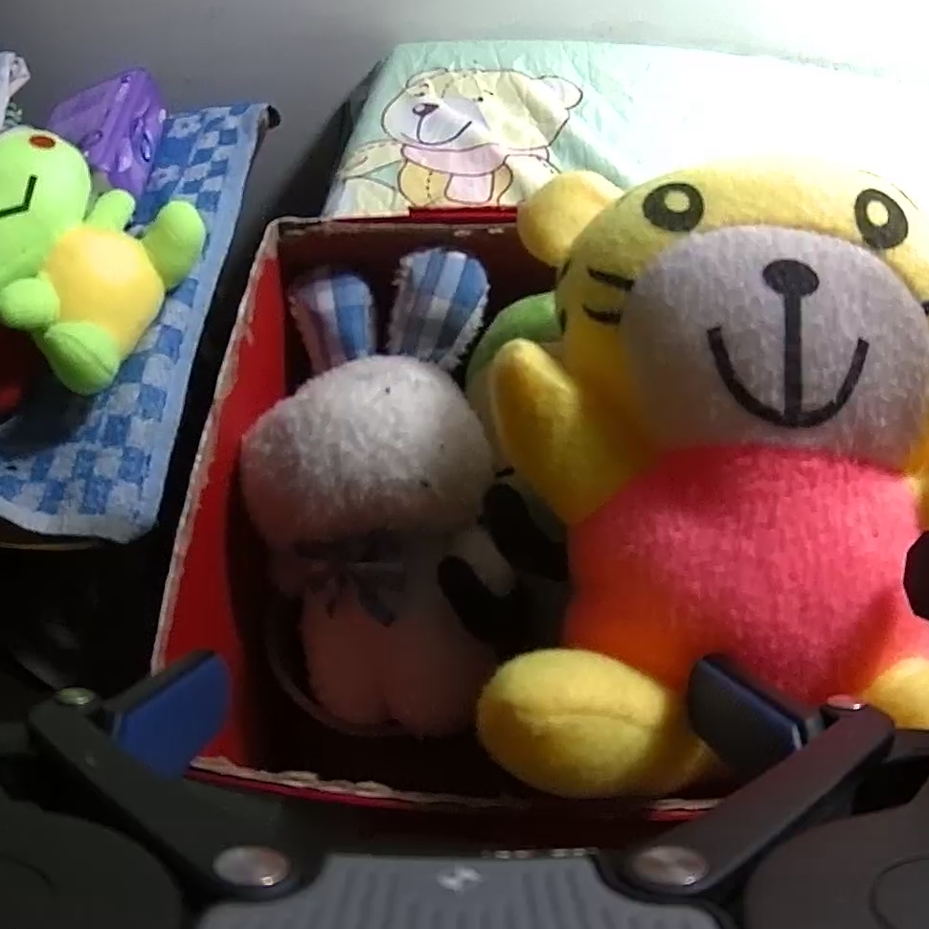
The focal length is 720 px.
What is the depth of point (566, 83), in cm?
49.3
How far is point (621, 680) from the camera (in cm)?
13.9
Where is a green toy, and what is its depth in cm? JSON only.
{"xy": [4, 237], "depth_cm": 31.1}
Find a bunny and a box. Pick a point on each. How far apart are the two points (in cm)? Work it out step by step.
Bunny: pixel (366, 475), depth ≈ 19.0 cm
Box: pixel (249, 384), depth ≈ 21.9 cm
Difference in the image plane ≈ 5.2 cm
Depth difference = 21.9 - 19.0 = 2.9 cm
Total distance = sqrt(difference in the image plane^2 + depth difference^2) = sqrt(5.2^2 + 2.9^2) = 6.0 cm
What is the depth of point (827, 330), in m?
0.137
